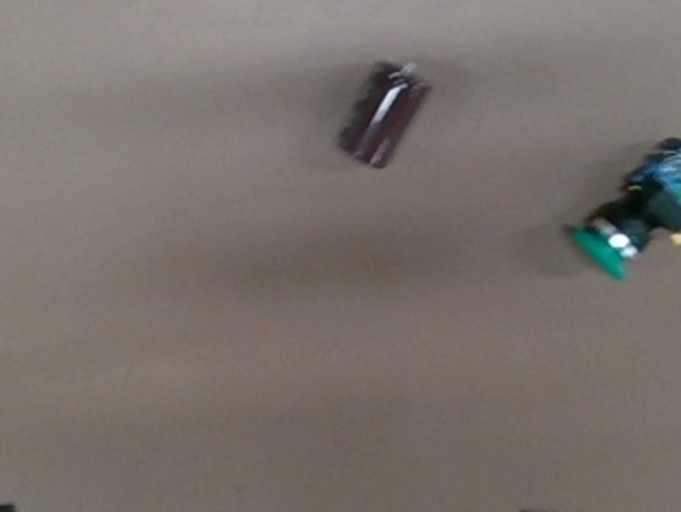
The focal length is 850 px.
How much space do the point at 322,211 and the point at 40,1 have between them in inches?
7.47

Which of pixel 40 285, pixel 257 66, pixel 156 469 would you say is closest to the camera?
pixel 257 66

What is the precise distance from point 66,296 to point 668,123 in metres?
0.353

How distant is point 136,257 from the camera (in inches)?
19.09

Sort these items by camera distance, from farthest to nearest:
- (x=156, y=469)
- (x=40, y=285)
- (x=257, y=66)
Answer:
(x=156, y=469) → (x=40, y=285) → (x=257, y=66)

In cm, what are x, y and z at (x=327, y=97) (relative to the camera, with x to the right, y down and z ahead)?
(-0.7, -8.6, 45.7)

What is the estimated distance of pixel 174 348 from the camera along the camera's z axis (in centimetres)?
50.1

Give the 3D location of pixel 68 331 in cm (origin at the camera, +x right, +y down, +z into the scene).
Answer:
(-16.0, 4.4, 49.9)

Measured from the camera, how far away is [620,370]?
1.639ft

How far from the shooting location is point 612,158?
1.521ft

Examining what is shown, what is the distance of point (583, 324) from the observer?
0.492 m

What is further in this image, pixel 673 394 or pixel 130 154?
pixel 673 394

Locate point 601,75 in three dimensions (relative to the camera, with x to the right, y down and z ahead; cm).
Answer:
(13.9, -9.7, 45.1)

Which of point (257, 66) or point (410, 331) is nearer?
point (257, 66)

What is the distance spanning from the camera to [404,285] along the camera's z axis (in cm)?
48.7

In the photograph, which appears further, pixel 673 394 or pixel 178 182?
pixel 673 394

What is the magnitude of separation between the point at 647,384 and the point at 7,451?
0.388 metres

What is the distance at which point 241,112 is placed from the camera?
0.460 meters

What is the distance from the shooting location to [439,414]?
510mm

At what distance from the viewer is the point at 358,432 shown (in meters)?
0.514

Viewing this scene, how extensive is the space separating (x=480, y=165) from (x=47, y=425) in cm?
30.3

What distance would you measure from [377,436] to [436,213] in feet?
0.466

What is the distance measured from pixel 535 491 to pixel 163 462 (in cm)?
22.8
